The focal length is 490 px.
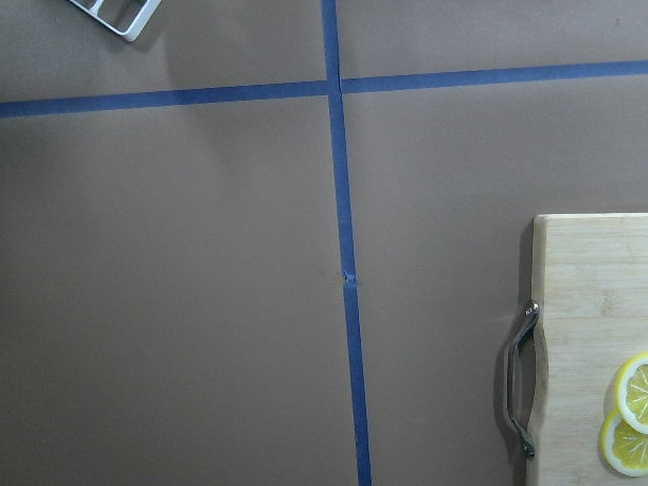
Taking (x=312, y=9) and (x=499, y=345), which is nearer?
(x=312, y=9)

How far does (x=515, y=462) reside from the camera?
0.37 m

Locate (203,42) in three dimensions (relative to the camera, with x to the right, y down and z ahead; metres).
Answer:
(-0.081, -0.134, 0.333)

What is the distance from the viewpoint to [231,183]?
342 mm

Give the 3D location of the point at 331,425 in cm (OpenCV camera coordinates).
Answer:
(0.6, 13.4, 36.1)

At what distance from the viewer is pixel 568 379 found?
354 mm

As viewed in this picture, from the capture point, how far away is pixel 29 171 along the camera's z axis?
333 millimetres

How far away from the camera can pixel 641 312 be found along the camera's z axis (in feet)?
1.16

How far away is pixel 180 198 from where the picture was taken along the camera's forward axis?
34.1 cm

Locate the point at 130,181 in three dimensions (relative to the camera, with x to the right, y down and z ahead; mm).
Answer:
(-132, -42, 338)

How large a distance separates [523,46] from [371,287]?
0.20 m

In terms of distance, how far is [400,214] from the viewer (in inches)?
13.81

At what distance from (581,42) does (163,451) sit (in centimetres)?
41.8

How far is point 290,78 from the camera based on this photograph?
0.34 meters

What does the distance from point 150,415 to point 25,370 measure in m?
0.09

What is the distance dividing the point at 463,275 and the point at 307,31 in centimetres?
20.3

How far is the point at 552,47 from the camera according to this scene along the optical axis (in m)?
0.35

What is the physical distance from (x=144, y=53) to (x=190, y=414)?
0.25m

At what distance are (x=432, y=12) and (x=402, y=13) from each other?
0.81 inches

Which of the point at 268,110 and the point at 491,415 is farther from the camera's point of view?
the point at 491,415
